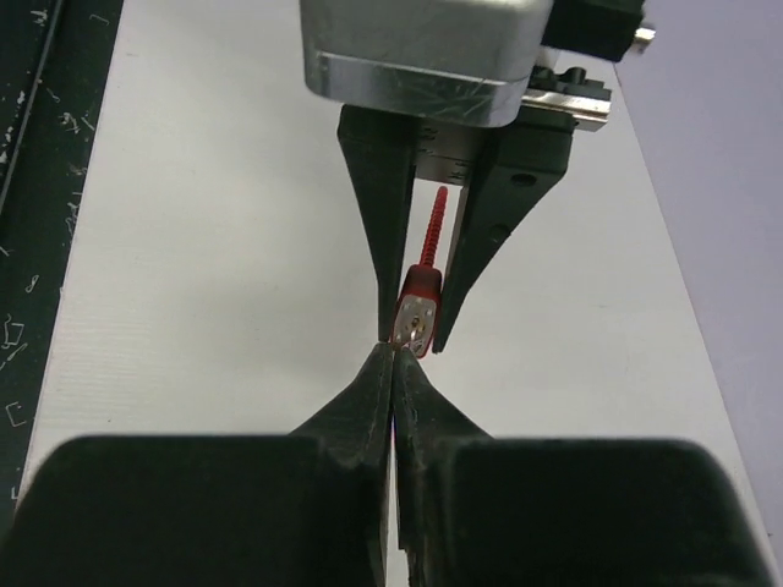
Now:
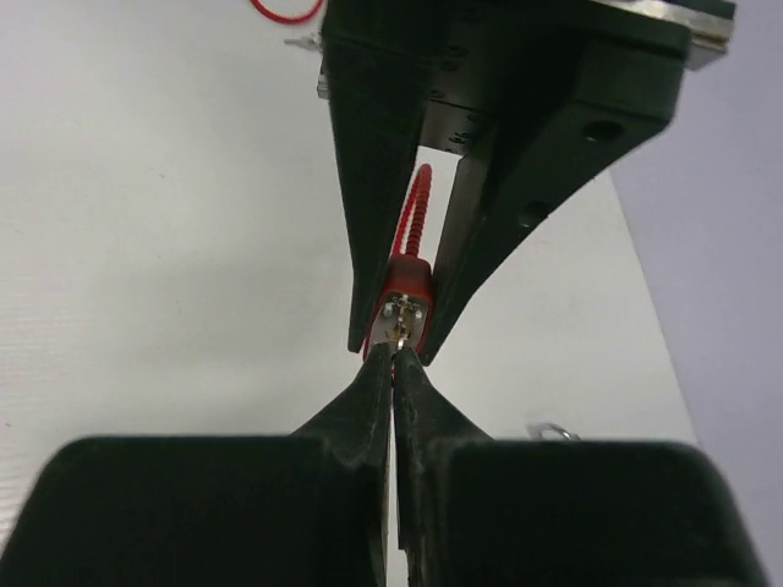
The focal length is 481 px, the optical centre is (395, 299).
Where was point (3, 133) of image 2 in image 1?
[135, 176]
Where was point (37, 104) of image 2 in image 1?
[163, 153]
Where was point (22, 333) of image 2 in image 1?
[128, 341]
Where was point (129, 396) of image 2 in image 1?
[207, 407]
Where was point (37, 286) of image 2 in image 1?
[144, 303]
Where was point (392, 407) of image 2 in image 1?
on the gripper
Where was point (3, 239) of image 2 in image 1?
[124, 261]
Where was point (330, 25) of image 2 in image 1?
moved
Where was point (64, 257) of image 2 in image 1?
[168, 280]
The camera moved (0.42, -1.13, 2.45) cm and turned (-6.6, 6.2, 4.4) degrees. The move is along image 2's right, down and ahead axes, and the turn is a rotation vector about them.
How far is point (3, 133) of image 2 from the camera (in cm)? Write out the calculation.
In image 1: (135, 176)
Lens distortion: small
With the camera's turn undone = (135, 176) rotated by (6.6, -6.2, -4.4) degrees = (40, 129)
Shift in x = 40 - 3 = 37 px
Pixels from centre = 40 - 395 = -355 px
Depth = (focal length * move right - pixels from centre * move ahead) / shift = (481 * 0.42 - (-355) * 2.45) / 37 = (202.02 - (-869.75)) / 37 = 1071.77 / 37 = 29.0 cm
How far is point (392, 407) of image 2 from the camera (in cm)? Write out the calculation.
In image 1: it moves with the camera, so can't triangulate
Estimated depth ~ 9.9 cm
